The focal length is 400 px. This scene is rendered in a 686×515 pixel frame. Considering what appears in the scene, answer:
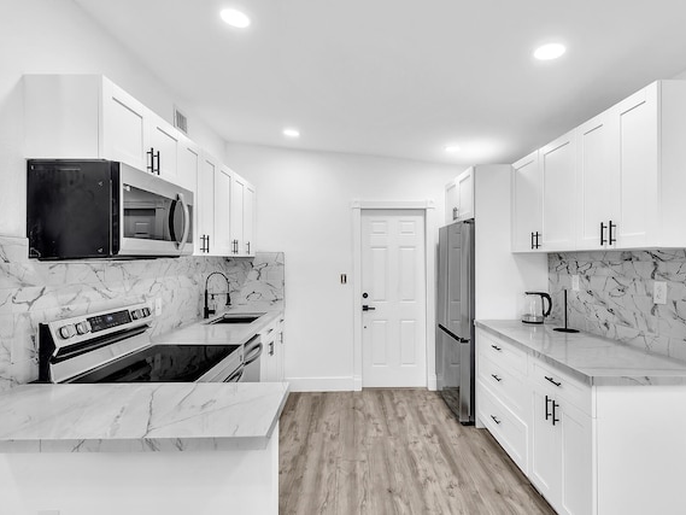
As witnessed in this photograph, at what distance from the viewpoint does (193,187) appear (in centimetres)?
276

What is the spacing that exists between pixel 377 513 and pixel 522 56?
8.63ft

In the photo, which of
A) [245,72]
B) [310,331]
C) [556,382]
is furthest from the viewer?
[310,331]

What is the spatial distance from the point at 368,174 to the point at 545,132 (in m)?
1.86

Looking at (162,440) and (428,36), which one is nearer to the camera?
(162,440)

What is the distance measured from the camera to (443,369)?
13.2ft

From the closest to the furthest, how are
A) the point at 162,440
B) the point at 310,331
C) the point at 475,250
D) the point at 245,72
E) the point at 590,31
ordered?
the point at 162,440 < the point at 590,31 < the point at 245,72 < the point at 475,250 < the point at 310,331

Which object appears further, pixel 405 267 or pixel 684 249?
pixel 405 267

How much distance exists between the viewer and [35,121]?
170 cm

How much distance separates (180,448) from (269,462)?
11.0 inches

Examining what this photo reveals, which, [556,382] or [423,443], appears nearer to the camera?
[556,382]

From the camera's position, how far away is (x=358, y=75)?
8.30 ft

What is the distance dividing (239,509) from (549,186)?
2.70 m

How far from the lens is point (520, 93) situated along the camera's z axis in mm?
2548

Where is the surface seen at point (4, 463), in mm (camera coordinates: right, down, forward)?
(-1045, 637, 1271)

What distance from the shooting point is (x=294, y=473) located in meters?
2.72

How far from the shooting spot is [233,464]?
1.27m

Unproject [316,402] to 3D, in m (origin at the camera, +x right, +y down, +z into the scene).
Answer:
(-0.27, 1.48, 4.11)

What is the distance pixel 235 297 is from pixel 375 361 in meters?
1.71

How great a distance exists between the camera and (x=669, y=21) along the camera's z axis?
1676mm

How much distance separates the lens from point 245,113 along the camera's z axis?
3456 millimetres

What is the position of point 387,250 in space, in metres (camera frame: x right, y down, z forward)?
(0.51, -0.08, 4.53)

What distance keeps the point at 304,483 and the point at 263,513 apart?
146 centimetres
